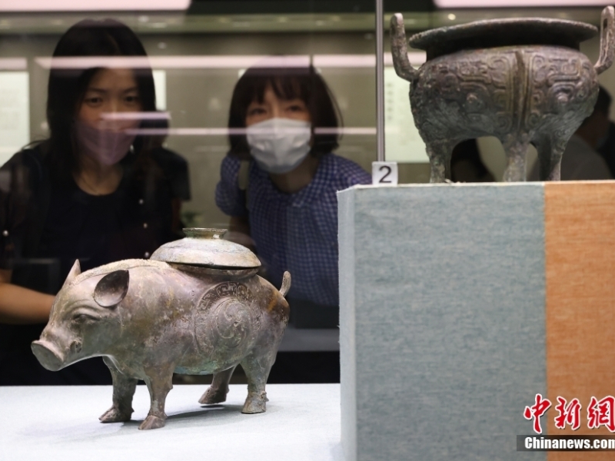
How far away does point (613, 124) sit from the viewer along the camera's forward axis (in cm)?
354

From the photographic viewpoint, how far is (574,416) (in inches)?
74.1

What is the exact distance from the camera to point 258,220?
3551 millimetres

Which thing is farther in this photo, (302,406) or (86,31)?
(86,31)

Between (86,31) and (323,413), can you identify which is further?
(86,31)

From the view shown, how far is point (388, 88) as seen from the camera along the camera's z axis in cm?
356

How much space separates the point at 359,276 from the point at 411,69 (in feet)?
2.22

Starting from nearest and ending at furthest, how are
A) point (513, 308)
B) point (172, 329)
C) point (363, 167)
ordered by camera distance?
1. point (513, 308)
2. point (172, 329)
3. point (363, 167)

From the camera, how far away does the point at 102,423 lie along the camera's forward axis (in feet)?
8.78

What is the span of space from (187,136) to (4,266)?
0.99 metres

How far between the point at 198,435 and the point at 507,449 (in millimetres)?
1021

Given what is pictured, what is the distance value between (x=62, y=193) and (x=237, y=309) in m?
1.30

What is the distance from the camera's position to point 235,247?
8.83 ft

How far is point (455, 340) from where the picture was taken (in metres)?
1.90

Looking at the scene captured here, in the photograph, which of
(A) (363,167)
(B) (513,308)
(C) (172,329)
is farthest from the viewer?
(A) (363,167)

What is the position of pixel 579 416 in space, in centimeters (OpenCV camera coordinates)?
(63, 44, 188)

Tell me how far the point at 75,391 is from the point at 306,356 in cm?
99

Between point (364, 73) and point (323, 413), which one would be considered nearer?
point (323, 413)

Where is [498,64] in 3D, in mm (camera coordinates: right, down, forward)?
(492, -427, 2073)

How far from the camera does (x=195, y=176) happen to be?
3564 mm

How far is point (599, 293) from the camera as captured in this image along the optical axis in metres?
1.88

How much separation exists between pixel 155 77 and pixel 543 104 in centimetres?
201

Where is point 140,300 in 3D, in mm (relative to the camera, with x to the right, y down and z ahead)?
(-515, 214, 2476)
